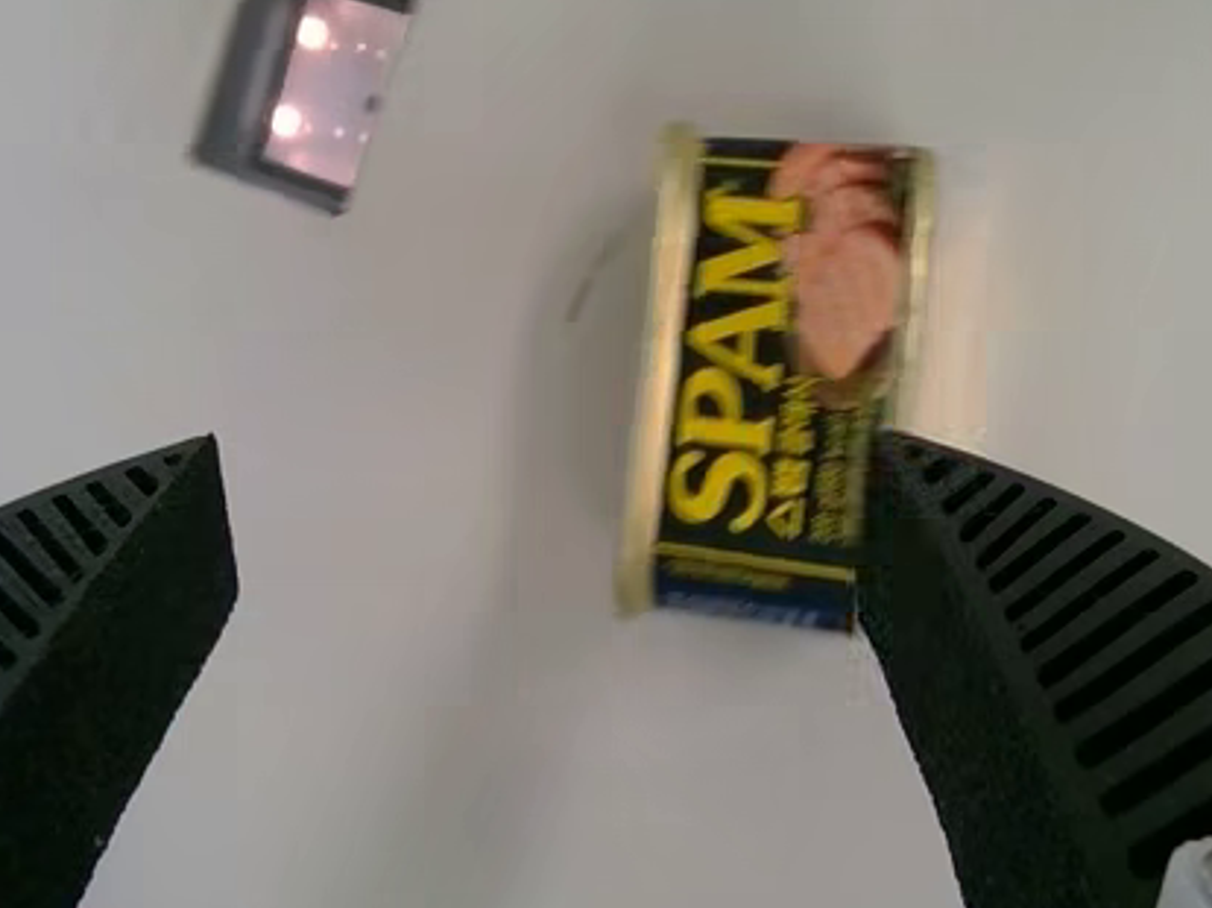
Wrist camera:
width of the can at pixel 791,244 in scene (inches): 1.9
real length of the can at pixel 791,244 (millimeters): 89
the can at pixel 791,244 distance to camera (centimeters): 21.2
